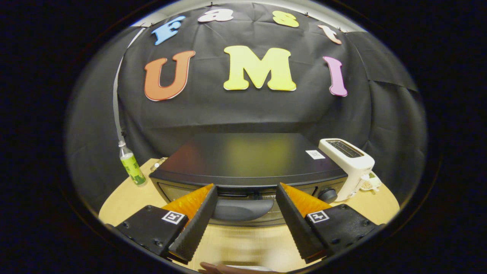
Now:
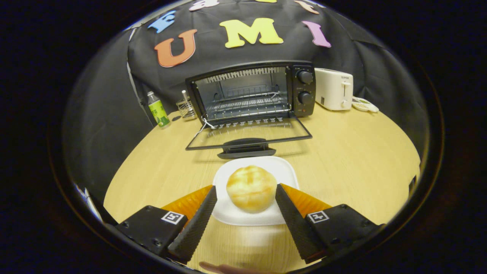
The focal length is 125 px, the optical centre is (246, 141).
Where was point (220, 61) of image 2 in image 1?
[213, 108]
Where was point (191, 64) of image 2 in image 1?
[179, 105]
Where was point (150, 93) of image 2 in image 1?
[121, 144]
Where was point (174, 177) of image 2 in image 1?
out of view
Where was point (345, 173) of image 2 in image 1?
out of view
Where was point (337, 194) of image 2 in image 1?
out of view
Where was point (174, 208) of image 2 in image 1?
on the gripper
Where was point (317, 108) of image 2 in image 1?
hidden
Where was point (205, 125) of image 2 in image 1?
hidden
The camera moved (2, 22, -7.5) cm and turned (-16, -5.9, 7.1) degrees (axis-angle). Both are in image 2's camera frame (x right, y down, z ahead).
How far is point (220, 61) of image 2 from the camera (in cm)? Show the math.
In image 1: (213, 108)
Lens distortion: too large to triangulate
Depth by eye ≈ 53.1 cm
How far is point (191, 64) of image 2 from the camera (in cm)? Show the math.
In image 1: (179, 105)
Lens distortion: too large to triangulate
Depth by eye ≈ 53.0 cm
